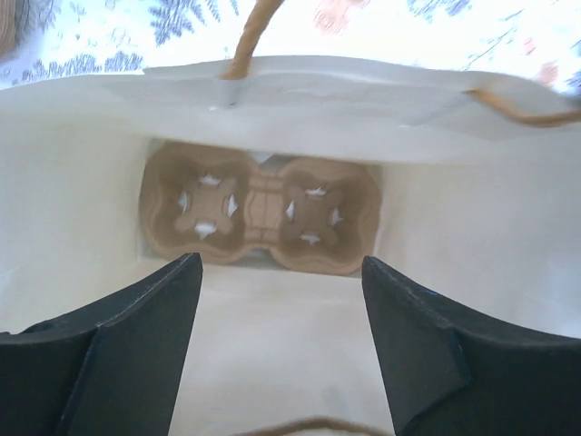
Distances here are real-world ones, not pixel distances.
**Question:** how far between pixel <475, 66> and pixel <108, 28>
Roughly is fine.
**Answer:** approximately 36 centimetres

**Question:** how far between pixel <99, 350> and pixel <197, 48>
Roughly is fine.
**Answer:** approximately 33 centimetres

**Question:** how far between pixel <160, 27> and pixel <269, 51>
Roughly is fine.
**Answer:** approximately 10 centimetres

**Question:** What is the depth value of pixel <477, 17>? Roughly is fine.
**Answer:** approximately 36 centimetres

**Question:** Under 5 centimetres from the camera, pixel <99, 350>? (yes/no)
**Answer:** no

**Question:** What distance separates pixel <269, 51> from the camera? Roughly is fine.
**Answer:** approximately 34 centimetres

